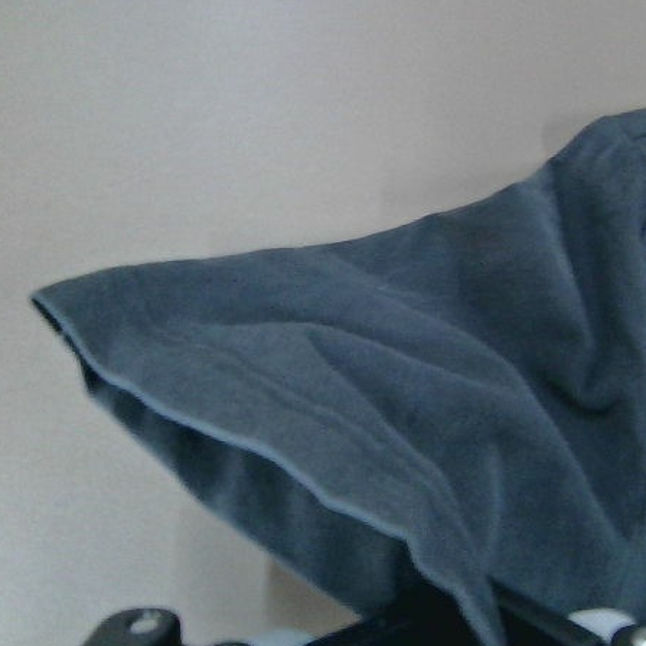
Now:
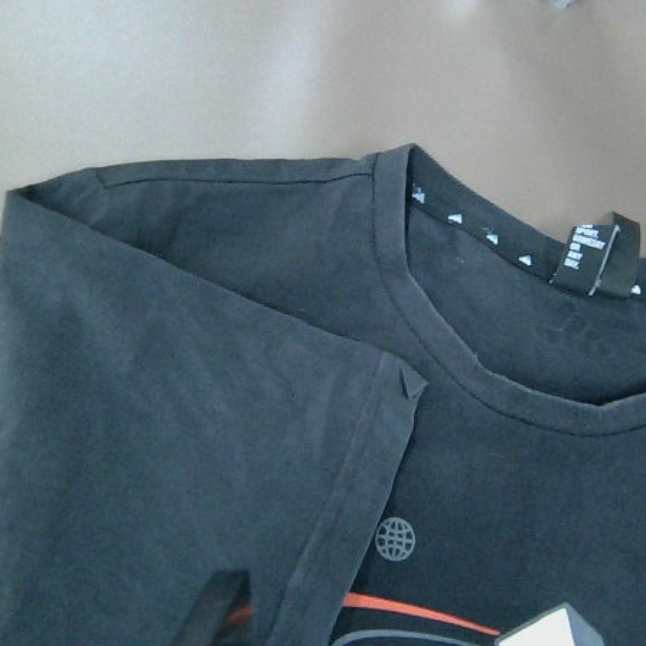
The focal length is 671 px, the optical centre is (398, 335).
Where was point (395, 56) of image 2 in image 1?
out of view
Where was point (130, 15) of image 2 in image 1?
out of view
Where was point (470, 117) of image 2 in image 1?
out of view
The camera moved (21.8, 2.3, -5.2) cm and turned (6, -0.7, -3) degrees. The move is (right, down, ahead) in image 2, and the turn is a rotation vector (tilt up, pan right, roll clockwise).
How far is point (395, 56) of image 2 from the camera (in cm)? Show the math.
In image 1: out of view, so can't triangulate
Estimated depth ~ 32.5 cm
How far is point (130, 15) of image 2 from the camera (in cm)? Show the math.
In image 1: out of view, so can't triangulate
Estimated depth ~ 30.4 cm
